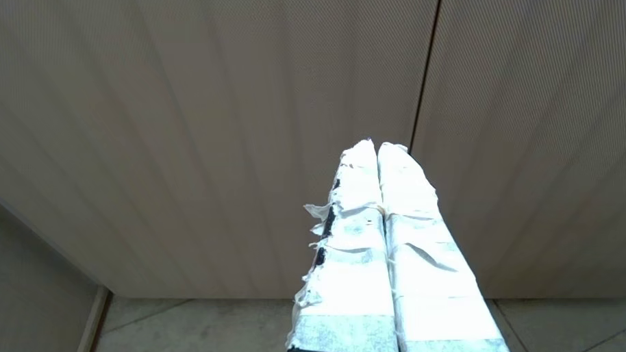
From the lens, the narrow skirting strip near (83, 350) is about 700 mm away.
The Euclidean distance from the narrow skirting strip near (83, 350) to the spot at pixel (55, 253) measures 167 mm.
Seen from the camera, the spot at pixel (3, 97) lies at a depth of 357 mm.
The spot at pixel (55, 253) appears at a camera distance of 651 mm.
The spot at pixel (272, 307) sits 755 mm from the camera.
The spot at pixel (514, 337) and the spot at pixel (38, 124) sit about 717 mm from each other.
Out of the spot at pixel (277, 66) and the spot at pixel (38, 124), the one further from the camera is the spot at pixel (38, 124).
